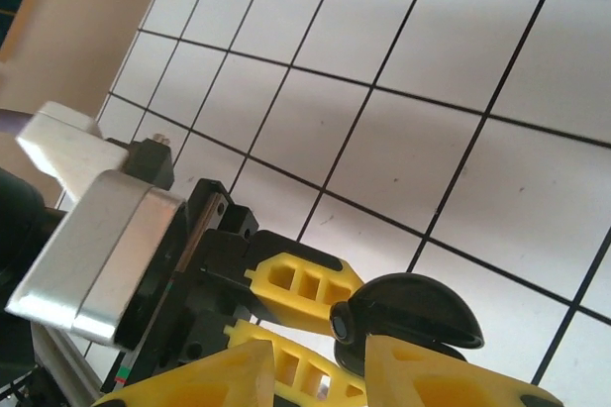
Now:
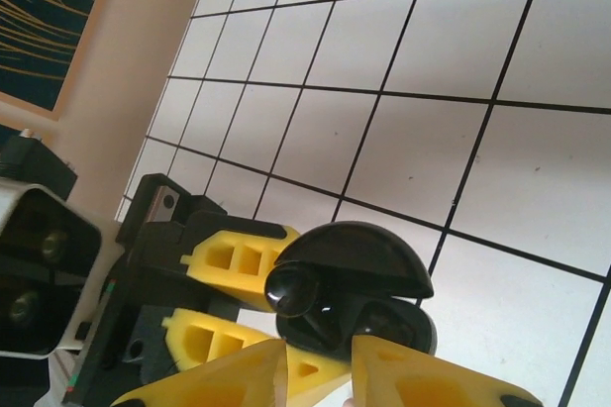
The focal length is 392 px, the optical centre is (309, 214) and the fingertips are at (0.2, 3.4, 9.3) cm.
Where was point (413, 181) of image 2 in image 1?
[398, 184]
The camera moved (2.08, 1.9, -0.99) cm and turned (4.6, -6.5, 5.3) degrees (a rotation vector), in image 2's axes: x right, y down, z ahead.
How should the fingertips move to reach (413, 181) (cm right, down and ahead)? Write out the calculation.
Same point in image 1: (398, 184)
Lens distortion: small
Corrected for the turn = (398, 184) rotated by (-4.6, 6.5, -5.3) degrees = (444, 205)
Disparity in x = 444 - 413 = 31 px
Pixels from centre = 444 - 309 = 135 px
Depth = (focal length * move right - pixels from centre * move ahead) / disparity = (392 * 2.08 - 135 * (-0.99)) / 31 = (815.36 - (-133.65)) / 31 = 949.01 / 31 = 30.6 cm
Right of the camera = (x - centre x) * depth / focal length = (413 - 309) * 30.6 / 392 = 8.1 cm
Down from the camera = (y - centre y) * depth / focal length = (181 - 214) * 30.6 / 392 = -2.6 cm
From the fingertips = (right, down, depth) - fingertips = (8.1, -2.6, 30.6) - (0.2, 3.4, 9.3) = (7.9, -6.0, 21.3) cm
Between the fingers? no
